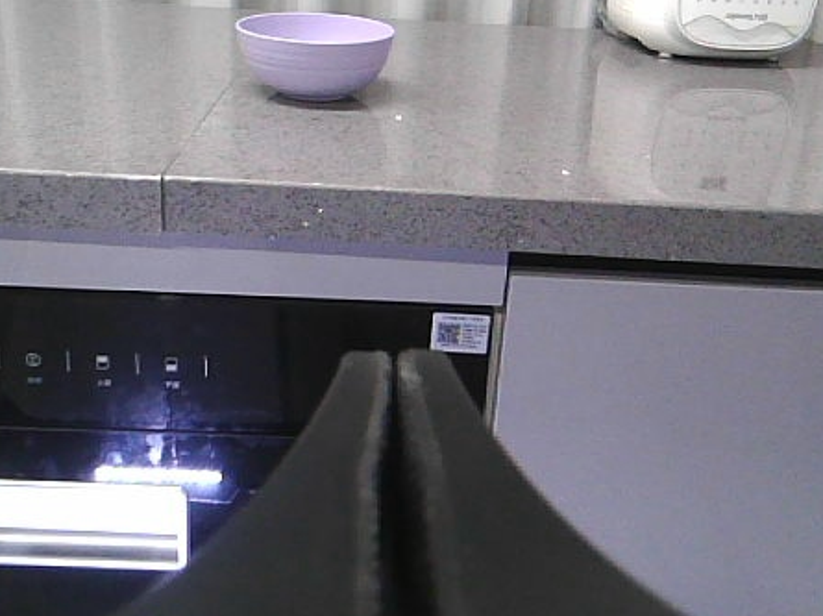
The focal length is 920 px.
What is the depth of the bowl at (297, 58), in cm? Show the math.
Actual span ~ 11.7 cm
Opposite edges: (245, 58), (387, 58)
Span in pixels = 387 - 245 = 142 px
Depth = focal length * actual span / span in pixels = 920 * 11.7 / 142 = 75.8 cm
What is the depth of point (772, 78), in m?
0.966
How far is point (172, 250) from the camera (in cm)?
60.9
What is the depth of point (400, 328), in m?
0.640
